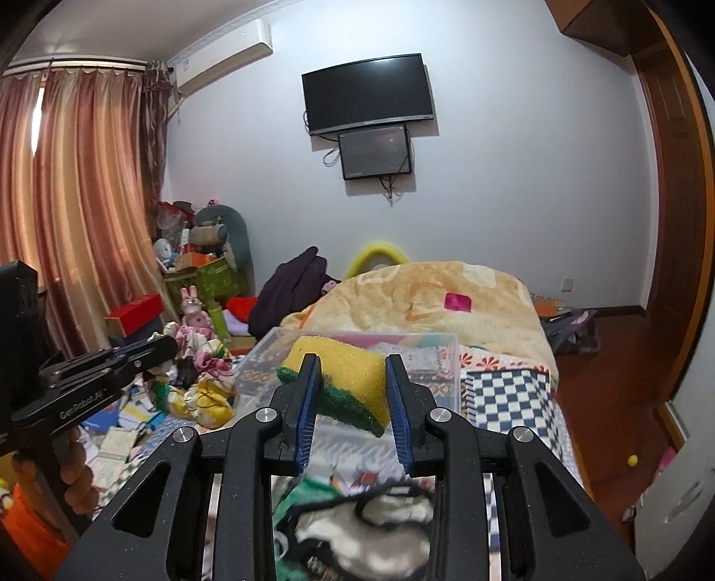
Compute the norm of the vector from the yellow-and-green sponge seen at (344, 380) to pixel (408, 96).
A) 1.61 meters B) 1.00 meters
A
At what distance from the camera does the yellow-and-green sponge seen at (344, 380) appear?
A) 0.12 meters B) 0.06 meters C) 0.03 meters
A
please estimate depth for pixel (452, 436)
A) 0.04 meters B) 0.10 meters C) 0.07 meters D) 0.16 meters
C
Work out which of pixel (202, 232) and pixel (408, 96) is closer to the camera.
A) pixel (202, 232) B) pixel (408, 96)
B
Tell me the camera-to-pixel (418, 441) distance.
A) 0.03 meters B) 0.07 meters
B
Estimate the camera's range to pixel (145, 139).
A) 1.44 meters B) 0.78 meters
A
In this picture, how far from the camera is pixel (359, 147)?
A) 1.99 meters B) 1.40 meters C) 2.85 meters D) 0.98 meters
B
